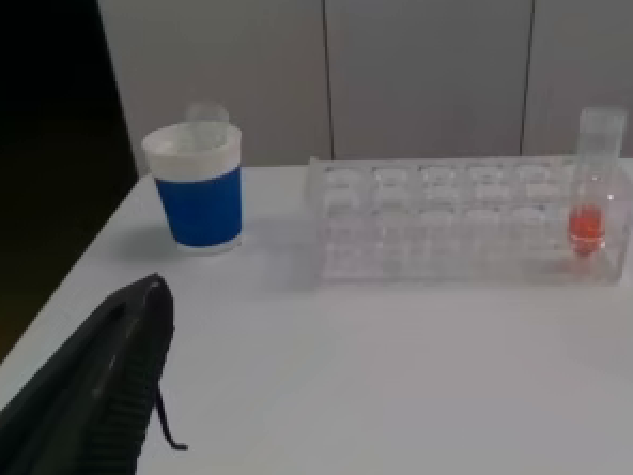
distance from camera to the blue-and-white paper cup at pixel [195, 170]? 0.527 meters.
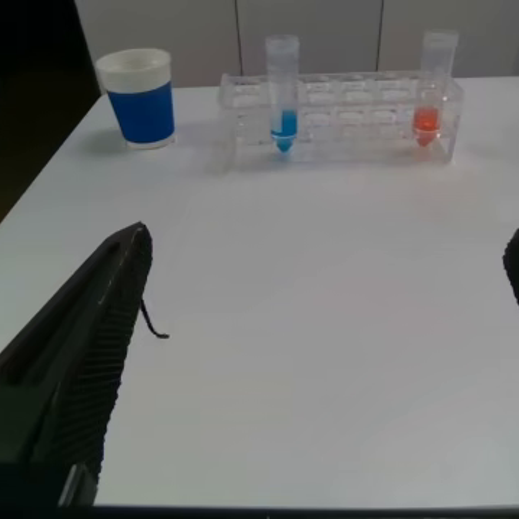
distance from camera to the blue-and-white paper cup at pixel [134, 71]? 0.463 meters.
